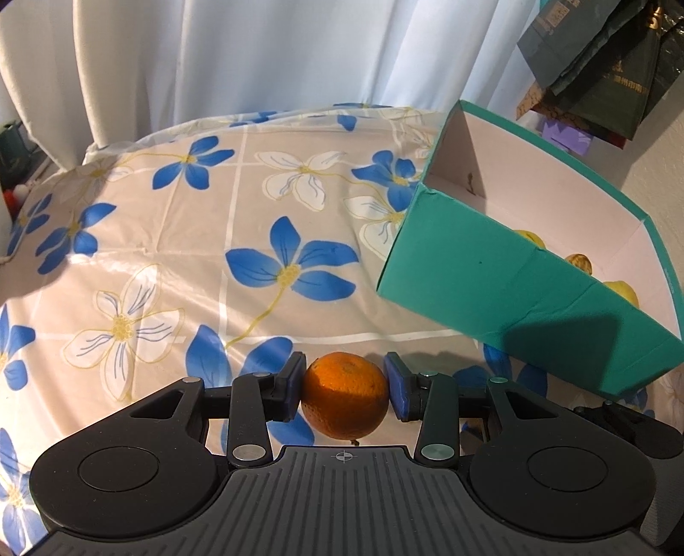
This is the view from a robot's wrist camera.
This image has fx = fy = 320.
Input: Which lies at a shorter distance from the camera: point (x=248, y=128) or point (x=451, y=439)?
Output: point (x=451, y=439)
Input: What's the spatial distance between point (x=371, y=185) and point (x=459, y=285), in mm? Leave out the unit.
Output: 173
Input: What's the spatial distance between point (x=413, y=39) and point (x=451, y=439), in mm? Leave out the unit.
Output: 555
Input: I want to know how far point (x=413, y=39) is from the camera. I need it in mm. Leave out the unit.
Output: 402
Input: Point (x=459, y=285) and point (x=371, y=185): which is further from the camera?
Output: point (x=371, y=185)
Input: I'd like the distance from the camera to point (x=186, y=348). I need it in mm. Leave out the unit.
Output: 204
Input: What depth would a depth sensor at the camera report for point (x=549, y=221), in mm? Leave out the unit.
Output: 336
